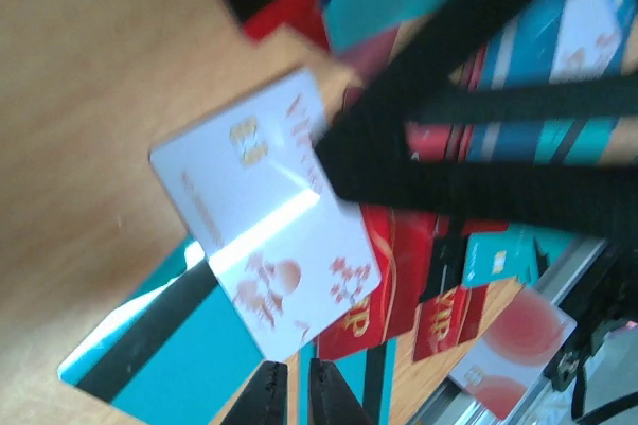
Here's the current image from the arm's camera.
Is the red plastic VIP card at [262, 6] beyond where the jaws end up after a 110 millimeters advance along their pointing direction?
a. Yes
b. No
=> b. No
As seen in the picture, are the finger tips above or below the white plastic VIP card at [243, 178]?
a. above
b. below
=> b. below
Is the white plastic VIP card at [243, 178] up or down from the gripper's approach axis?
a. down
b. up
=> b. up
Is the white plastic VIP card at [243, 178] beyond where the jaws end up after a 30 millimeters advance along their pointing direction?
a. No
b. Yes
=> b. Yes
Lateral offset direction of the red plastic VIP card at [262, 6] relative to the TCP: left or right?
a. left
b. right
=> a. left
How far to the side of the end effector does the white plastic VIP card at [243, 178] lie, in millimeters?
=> 16 millimeters to the left
